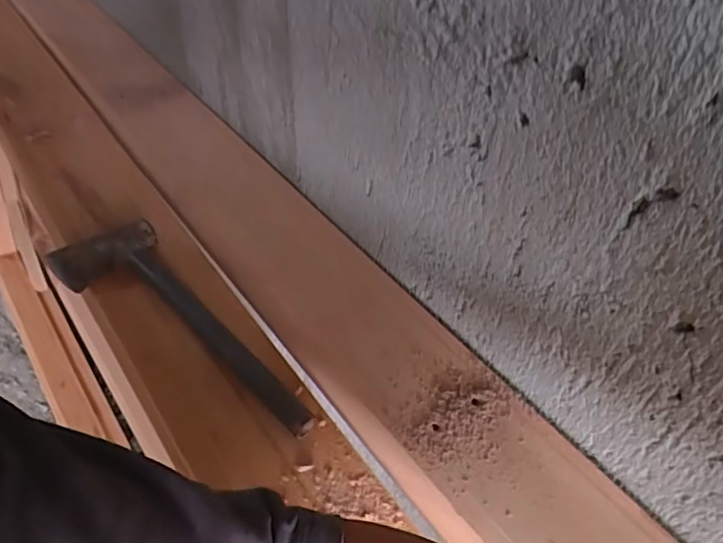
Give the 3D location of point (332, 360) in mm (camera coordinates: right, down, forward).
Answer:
(-24, 72, 458)

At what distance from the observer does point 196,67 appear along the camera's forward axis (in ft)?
2.369

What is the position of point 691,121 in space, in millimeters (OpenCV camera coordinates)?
(151, -69, 257)

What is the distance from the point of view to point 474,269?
0.436m

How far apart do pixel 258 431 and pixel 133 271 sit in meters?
0.199

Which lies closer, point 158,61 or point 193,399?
point 193,399

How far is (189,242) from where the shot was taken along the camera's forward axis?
58.7 centimetres

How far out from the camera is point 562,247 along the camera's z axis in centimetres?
35.3

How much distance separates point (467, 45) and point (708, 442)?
27.6 cm

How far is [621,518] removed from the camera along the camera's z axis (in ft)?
1.252

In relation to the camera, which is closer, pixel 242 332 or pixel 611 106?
pixel 611 106

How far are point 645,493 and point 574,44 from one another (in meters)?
0.304

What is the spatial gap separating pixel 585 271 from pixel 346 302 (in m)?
0.219

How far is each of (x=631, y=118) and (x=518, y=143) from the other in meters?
0.077

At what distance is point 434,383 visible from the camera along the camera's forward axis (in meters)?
0.444

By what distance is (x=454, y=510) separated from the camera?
371 mm

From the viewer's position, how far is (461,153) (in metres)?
0.394

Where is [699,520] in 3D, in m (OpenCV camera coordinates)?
(0.218, 0.161, 0.363)

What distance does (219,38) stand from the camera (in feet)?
2.068

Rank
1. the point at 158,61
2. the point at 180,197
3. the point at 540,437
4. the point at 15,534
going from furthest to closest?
the point at 158,61
the point at 180,197
the point at 540,437
the point at 15,534

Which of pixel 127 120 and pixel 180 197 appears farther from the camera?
pixel 127 120

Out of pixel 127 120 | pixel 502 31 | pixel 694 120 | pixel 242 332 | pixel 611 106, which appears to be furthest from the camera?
pixel 127 120

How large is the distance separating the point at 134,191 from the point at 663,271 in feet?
1.758
